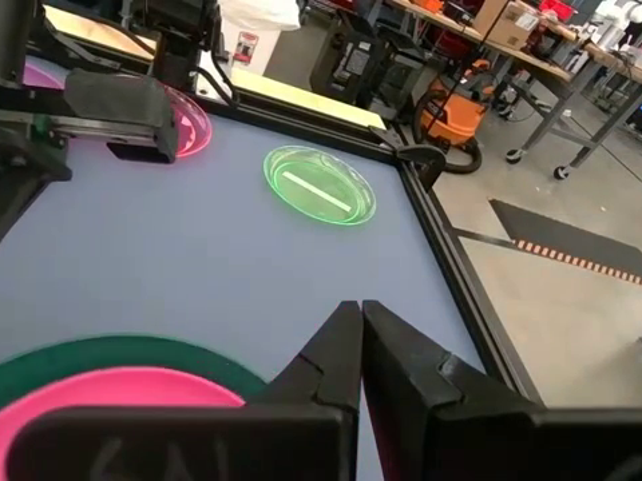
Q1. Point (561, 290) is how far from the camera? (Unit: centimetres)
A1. Depth: 230.4 centimetres.

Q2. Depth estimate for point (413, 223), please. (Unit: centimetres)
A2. The depth is 60.2 centimetres.

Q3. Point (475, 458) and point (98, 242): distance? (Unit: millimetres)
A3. 384 millimetres

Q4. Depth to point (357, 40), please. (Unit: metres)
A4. It's about 2.548 metres away.

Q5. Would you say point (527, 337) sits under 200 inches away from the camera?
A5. Yes

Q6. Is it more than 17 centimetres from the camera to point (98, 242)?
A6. Yes

